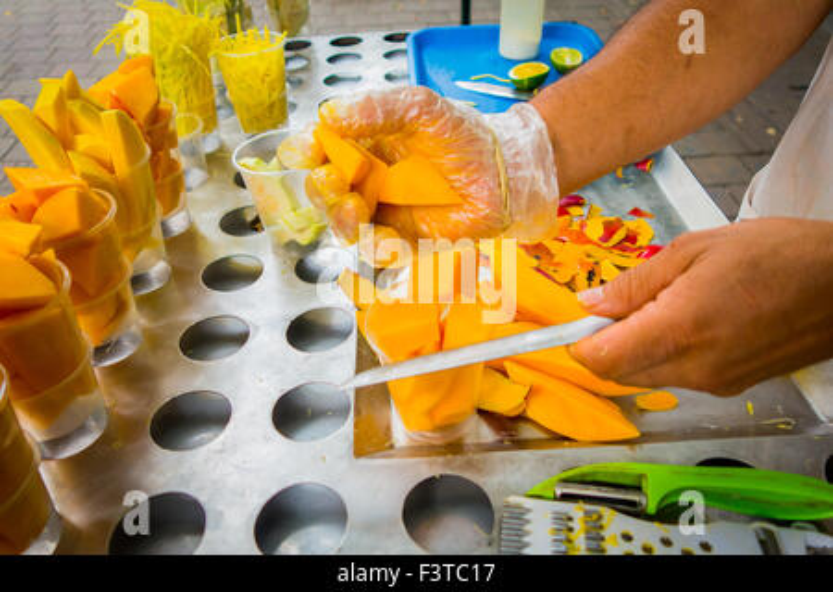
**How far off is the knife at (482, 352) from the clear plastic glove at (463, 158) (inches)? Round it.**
That's roughly 6 in.

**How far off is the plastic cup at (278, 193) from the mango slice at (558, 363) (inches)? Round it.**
That's roughly 8 in.

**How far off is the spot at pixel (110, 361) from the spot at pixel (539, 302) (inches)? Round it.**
That's roughly 10 in.

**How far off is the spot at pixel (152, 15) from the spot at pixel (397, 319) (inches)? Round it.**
That's roughly 14 in.

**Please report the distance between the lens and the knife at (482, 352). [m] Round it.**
0.37 m, roughly.

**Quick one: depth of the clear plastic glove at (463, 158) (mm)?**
Maybe 480 mm.

